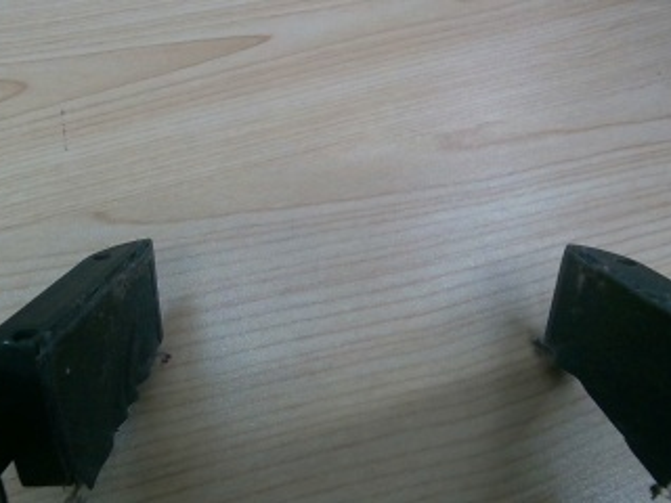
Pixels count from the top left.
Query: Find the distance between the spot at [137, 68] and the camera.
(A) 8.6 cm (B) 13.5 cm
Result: (B)
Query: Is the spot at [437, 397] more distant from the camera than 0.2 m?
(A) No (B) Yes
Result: (A)
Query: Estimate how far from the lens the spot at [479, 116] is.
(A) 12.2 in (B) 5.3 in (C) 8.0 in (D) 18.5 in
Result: (B)
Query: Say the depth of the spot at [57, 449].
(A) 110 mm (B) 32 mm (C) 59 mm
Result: (C)
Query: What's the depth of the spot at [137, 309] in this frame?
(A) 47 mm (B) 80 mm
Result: (B)
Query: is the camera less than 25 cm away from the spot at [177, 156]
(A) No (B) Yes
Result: (B)
